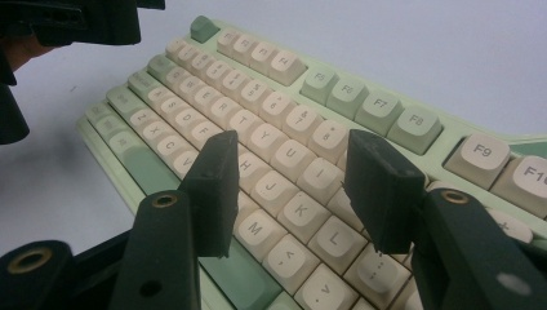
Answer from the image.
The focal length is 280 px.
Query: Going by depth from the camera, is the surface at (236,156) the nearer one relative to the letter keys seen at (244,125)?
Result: Yes.
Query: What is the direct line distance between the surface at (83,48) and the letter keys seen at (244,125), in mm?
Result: ~281 millimeters.
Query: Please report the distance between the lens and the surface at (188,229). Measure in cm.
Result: ~6.3 centimeters.
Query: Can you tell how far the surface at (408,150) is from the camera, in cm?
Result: ~13.0 centimeters.
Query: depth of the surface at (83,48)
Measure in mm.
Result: ~321 millimeters.
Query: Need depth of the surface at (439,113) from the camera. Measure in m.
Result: ~0.137 meters.
